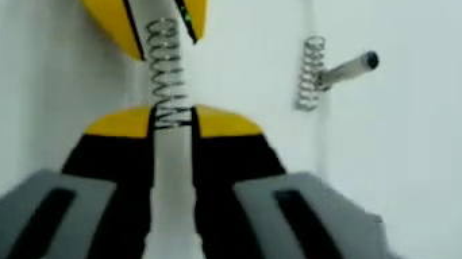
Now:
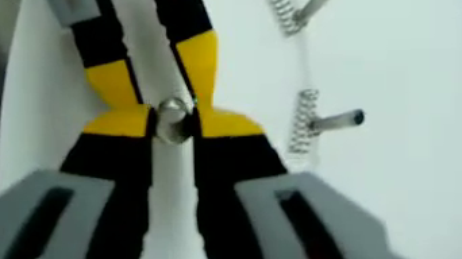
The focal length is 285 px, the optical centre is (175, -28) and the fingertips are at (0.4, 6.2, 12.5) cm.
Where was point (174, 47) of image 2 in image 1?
out of view
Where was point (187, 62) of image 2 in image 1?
out of view
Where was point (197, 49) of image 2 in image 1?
out of view
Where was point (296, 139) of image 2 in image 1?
[302, 94]
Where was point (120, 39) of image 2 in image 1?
out of view
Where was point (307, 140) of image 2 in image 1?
[315, 95]
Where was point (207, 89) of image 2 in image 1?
[198, 1]
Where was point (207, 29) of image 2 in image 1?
out of view
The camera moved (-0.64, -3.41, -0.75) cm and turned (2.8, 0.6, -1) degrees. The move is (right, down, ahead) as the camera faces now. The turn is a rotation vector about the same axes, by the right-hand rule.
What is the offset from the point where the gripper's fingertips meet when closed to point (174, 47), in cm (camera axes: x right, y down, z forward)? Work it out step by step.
Match in image 1: out of view, so can't triangulate
Depth by eye ≈ 13.3 cm
Right of the camera = (x − centre x) × depth ÷ focal length = (174 − 175) × 13.3 ÷ 285 = 0.0 cm
Down from the camera = (y − centre y) × depth ÷ focal length = (47 − (-28)) × 13.3 ÷ 285 = 3.5 cm
From the fingertips = (right, down, depth) − fingertips = (0.0, 3.5, 13.3) − (0.4, 6.2, 12.5) = (-0.4, -2.7, 0.8) cm
Between the fingers? no
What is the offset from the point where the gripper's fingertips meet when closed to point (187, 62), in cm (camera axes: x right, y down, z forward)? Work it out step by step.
Match in image 1: out of view, so can't triangulate
Depth by eye ≈ 13.1 cm
Right of the camera ≈ 0.6 cm
Down from the camera ≈ 4.3 cm
From the fingertips = (right, down, depth) − fingertips = (0.6, 4.3, 13.1) − (0.4, 6.2, 12.5) = (0.2, -1.9, 0.6) cm
Between the fingers? no
